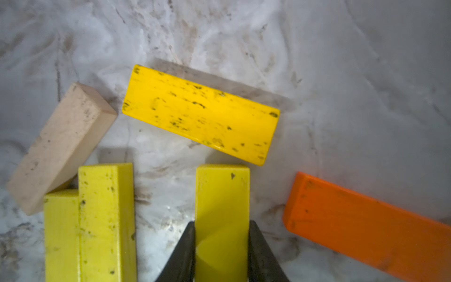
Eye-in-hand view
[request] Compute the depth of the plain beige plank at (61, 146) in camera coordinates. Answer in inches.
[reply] It's about 4.2 inches away.
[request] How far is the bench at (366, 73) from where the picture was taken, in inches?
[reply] Its depth is about 3.5 inches.
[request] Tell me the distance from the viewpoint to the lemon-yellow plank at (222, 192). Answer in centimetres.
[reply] Close to 8.2 centimetres.
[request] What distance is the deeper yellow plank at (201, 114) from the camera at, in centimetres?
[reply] About 8.9 centimetres.
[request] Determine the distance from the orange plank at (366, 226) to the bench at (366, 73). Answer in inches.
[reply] Around 3.0 inches.
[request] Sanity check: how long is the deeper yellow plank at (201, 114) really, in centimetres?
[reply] close to 8.9 centimetres
